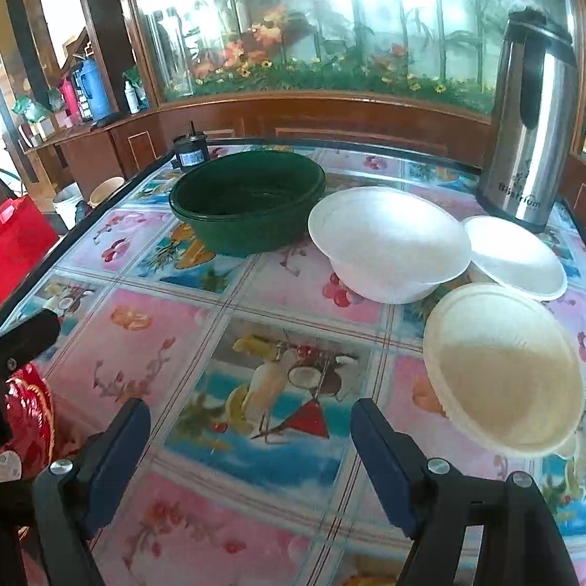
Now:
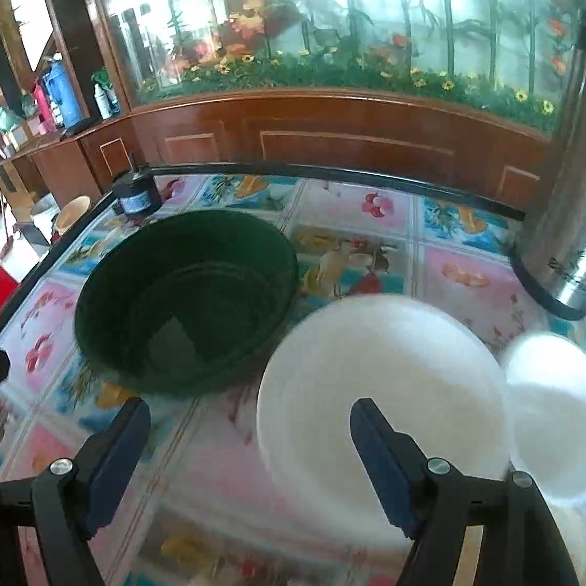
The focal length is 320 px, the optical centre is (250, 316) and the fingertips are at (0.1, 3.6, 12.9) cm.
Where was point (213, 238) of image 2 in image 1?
[263, 169]
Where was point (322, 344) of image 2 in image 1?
[344, 208]
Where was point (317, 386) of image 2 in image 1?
[343, 231]
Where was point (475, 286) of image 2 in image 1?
[446, 206]
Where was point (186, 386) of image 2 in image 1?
[252, 236]
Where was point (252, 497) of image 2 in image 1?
[304, 303]
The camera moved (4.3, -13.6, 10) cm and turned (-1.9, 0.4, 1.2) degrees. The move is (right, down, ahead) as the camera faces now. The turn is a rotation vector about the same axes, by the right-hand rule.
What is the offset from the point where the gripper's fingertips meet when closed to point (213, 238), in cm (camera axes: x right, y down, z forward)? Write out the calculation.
Same point in image 1: (263, 169)
Lens distortion: too large to triangulate
Estimated depth ≈ 28.6 cm
Right of the camera = (x − centre x) × depth / focal length = (213 − 250) × 28.6 / 320 = -3.3 cm
Down from the camera = (y − centre y) × depth / focal length = (238 − 316) × 28.6 / 320 = -7.0 cm
Offset = (right, down, depth) − fingertips = (-3.3, -7.0, 28.6) − (0.1, 3.6, 12.9) = (-3.4, -10.6, 15.7) cm
Would closing now pinch that exact spot? no
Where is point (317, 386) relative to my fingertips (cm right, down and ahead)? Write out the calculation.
Same point in image 1: (343, 231)
Lens distortion: small
Corrected for the turn = (343, 231) rotated by (1.9, -0.4, -1.2) degrees = (340, 218)
Disparity in y = 218 − 386 = -168 px
Pixels from centre = 218 − 316 = -98 px
Depth = (focal length × move down − pixels from centre × move ahead) / disparity = (320 × (-13.6) − (-98) × 10) / (-168) = (-4352 − (-980)) / (-168) = -3372 / (-168) = 20.1 cm
Right of the camera ≈ 4.4 cm
Down from the camera ≈ 4.5 cm
Offset = (right, down, depth) − fingertips = (4.4, 4.5, 20.1) − (0.1, 3.6, 12.9) = (4.3, 0.9, 7.2) cm
Would closing now pinch that exact spot? no
